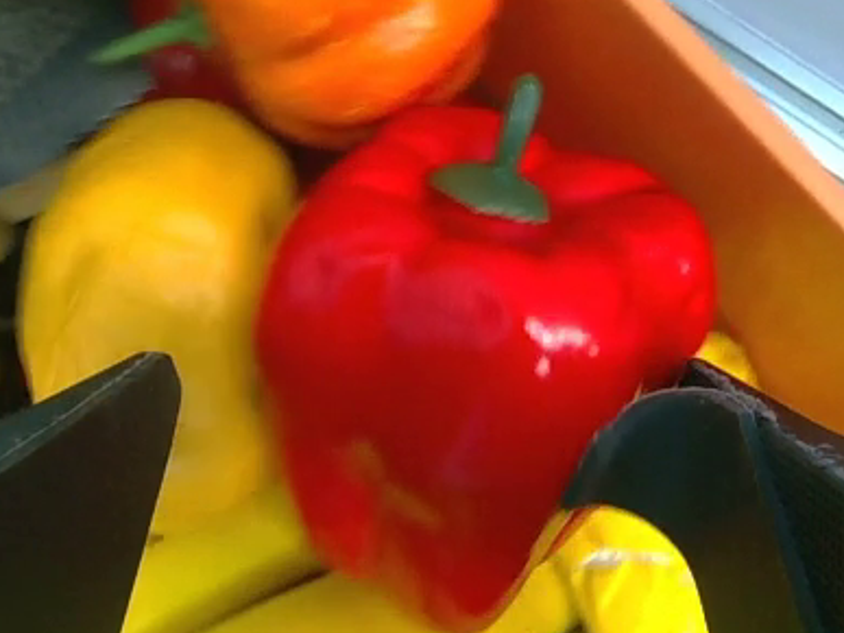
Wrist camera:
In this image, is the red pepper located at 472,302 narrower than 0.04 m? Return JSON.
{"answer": false}
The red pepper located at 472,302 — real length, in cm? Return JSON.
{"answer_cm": 8.7}
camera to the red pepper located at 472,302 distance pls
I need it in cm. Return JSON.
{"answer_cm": 12.9}
